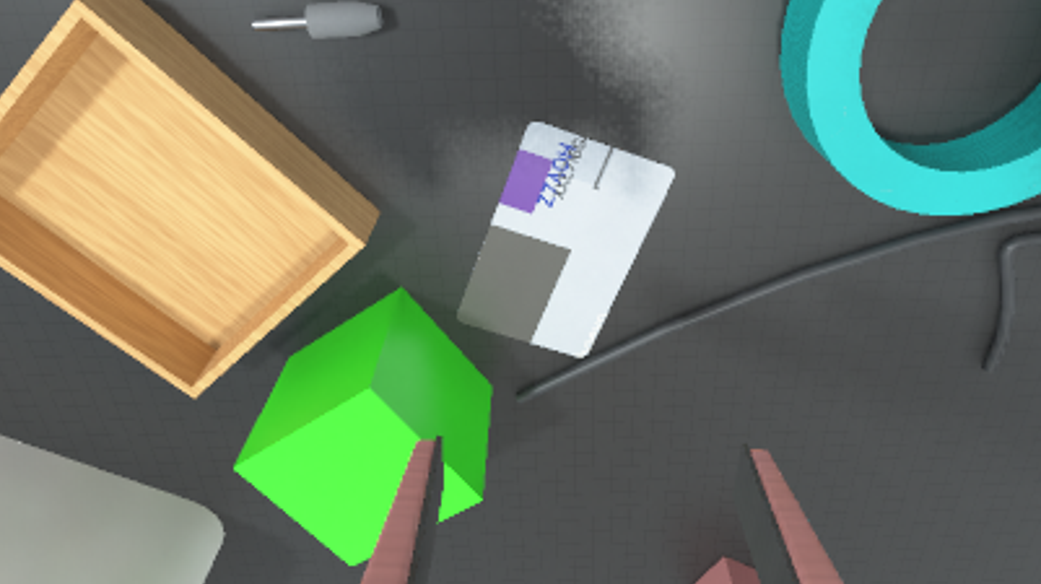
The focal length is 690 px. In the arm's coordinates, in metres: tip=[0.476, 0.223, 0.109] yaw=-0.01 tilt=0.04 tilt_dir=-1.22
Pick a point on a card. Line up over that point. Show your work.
Card: pixel (562, 240)
Going straight down, the gripper lands at: (567, 222)
Offset right in the picture: about -0.002 m
Offset up in the picture: about -0.007 m
Picture right, in the arm's axes = (cos(yaw), sin(yaw)) = (cos(-0.01), sin(-0.01)) = (1.000, -0.010)
Picture up, in the arm's axes = (-sin(yaw), cos(yaw)) = (0.010, 1.000)
Move = offset right * picture right + offset up * picture up = -0.002 * (1.000, -0.010) + (-0.007) * (0.010, 1.000) = (-0.002, -0.007) m
Goal = tip + move = (0.476, 0.223) + (-0.002, -0.007) = (0.474, 0.216) m
Length of the move = sqrt((-0.002)^2 + (-0.007)^2) = 0.007 m
Lined up to begin with (within 0.02 m)? 0.007 < 0.02, so yes
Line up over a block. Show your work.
Block: pixel (369, 424)
Going straight down, the gripper lands at: (567, 222)
Offset right in the picture: about -0.062 m
Offset up in the picture: about -0.043 m
Picture right, in the arm's axes = (cos(yaw), sin(yaw)) = (cos(-0.01), sin(-0.01)) = (1.000, -0.010)
Picture up, in the arm's axes = (-sin(yaw), cos(yaw)) = (0.010, 1.000)
Move = offset right * picture right + offset up * picture up = -0.062 * (1.000, -0.010) + (-0.043) * (0.010, 1.000) = (-0.062, -0.042) m
Goal = tip + move = (0.476, 0.223) + (-0.062, -0.042) = (0.414, 0.181) m
Length of the move = sqrt((-0.062)^2 + (-0.042)^2) = 0.075 m
Lined up to begin with (within 0.02 m)? 0.075 >= 0.02, so no
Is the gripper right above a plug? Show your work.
Plug: pixel (328, 19)
Going straight down, the gripper lands at: (567, 222)
Offset right in the picture: about -0.076 m
Offset up in the picture: about 0.071 m
Picture right, in the arm's axes = (cos(yaw), sin(yaw)) = (cos(-0.01), sin(-0.01)) = (1.000, -0.010)
Picture up, in the arm's axes = (-sin(yaw), cos(yaw)) = (0.010, 1.000)
Move = offset right * picture right + offset up * picture up = -0.076 * (1.000, -0.010) + 0.071 * (0.010, 1.000) = (-0.075, 0.072) m
Goal = tip + move = (0.476, 0.223) + (-0.075, 0.072) = (0.401, 0.295) m
Length of the move = sqrt((-0.075)^2 + 0.072^2) = 0.104 m
Lined up (within 0.02 m)? 0.104 >= 0.02, so no
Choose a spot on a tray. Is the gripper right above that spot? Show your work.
Tray: pixel (149, 193)
Going straight down, the gripper lands at: (567, 222)
Offset right in the picture: about -0.145 m
Offset up in the picture: about 0.009 m
Picture right, in the arm's axes = (cos(yaw), sin(yaw)) = (cos(-0.01), sin(-0.01)) = (1.000, -0.010)
Picture up, in the arm's axes = (-sin(yaw), cos(yaw)) = (0.010, 1.000)
Move = offset right * picture right + offset up * picture up = -0.145 * (1.000, -0.010) + 0.009 * (0.010, 1.000) = (-0.145, 0.010) m
Goal = tip + move = (0.476, 0.223) + (-0.145, 0.010) = (0.331, 0.233) m
Length of the move = sqrt((-0.145)^2 + 0.010^2) = 0.145 m
Lined up (within 0.02 m)? 0.145 >= 0.02, so no
